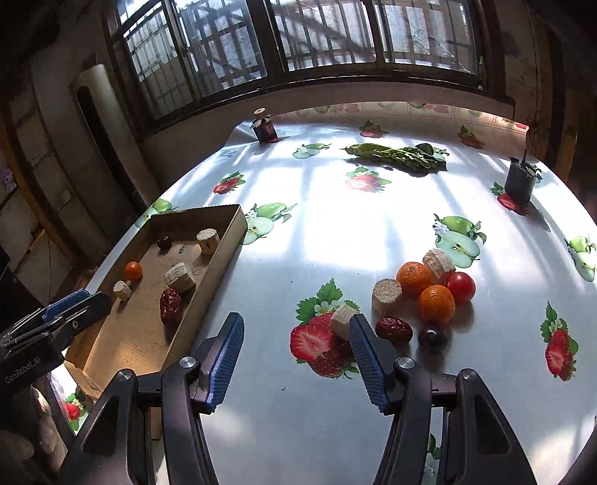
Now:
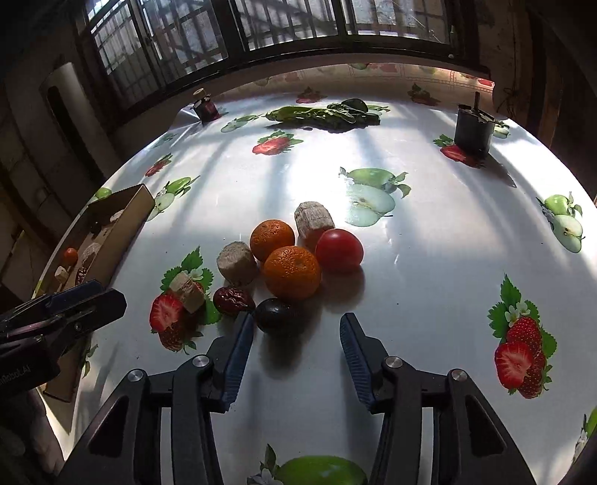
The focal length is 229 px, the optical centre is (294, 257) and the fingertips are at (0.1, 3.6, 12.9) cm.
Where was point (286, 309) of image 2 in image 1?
[443, 332]
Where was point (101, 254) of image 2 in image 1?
[206, 279]
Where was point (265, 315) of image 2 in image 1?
[433, 337]
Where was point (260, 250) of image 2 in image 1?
[412, 287]
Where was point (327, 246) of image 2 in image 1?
[456, 285]
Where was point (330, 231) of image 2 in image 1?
[455, 273]
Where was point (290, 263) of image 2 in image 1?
[445, 298]
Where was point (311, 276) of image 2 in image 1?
[452, 307]
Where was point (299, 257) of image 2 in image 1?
[446, 294]
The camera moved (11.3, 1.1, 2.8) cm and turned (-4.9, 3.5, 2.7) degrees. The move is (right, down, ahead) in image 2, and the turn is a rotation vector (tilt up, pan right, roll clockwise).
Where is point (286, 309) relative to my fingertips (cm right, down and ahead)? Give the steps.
Match in image 1: (443, 332)
Lens distortion: too large to triangulate
Estimated depth ≈ 12.6 cm
Right of the camera = (x - centre x) · depth / focal length = (286 - 294) · 12.6 / 229 = -0.4 cm
Down from the camera = (y - centre y) · depth / focal length = (309 - 257) · 12.6 / 229 = 2.9 cm
Offset = (right, down, depth) - fingertips = (-0.4, 2.9, 12.6) - (0.1, 3.6, 12.9) = (-0.5, -0.7, -0.3) cm
Would closing now pinch that exact spot? yes
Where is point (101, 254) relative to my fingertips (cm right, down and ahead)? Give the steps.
Match in image 1: (206, 279)
Lens distortion: too large to triangulate
Estimated depth ≈ 19.1 cm
Right of the camera ≈ -21.9 cm
Down from the camera ≈ -0.3 cm
Offset = (right, down, depth) - fingertips = (-21.9, -0.3, 19.1) - (0.1, 3.6, 12.9) = (-22.0, -3.9, 6.2) cm
Would closing now pinch that exact spot? no
